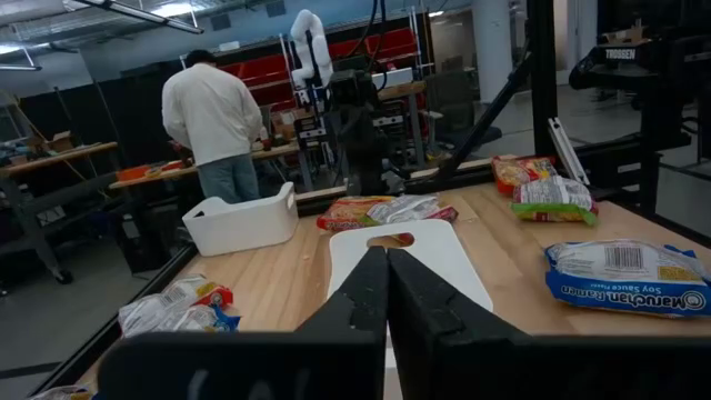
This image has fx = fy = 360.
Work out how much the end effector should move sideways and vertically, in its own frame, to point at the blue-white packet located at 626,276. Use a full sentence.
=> To line the gripper up with the blue-white packet located at 626,276 in its own frame, it should move 9.4in right and 4.8in down.
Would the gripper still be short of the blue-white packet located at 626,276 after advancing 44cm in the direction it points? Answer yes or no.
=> no
